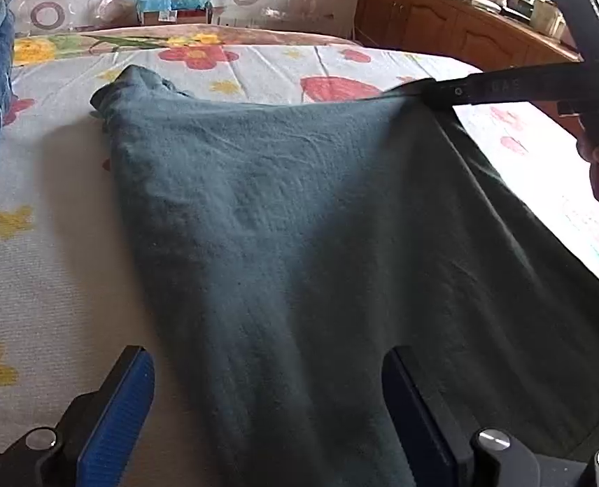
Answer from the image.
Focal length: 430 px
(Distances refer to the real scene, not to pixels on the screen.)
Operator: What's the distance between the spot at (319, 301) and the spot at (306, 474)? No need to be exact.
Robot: 65 mm
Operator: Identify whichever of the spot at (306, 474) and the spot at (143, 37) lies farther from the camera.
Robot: the spot at (143, 37)
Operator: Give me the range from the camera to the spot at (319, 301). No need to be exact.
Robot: 159 mm
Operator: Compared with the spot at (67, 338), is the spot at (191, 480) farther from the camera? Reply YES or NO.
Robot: NO
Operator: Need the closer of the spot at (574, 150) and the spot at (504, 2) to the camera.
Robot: the spot at (574, 150)
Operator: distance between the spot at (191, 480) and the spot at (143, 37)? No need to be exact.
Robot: 1303 mm
